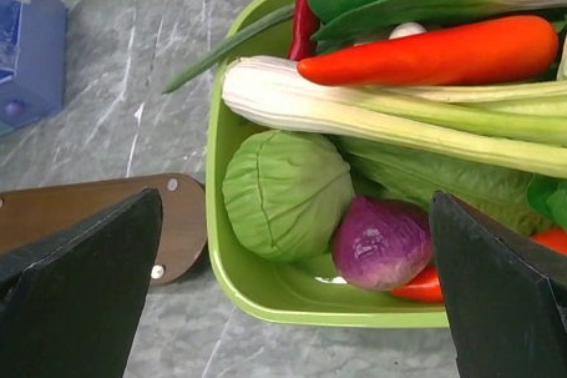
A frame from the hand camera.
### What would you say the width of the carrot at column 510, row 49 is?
I'd estimate 1.3 inches.

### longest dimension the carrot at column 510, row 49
I'd guess 6.5 inches.

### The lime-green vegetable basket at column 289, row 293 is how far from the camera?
Somewhere near 14.5 inches.

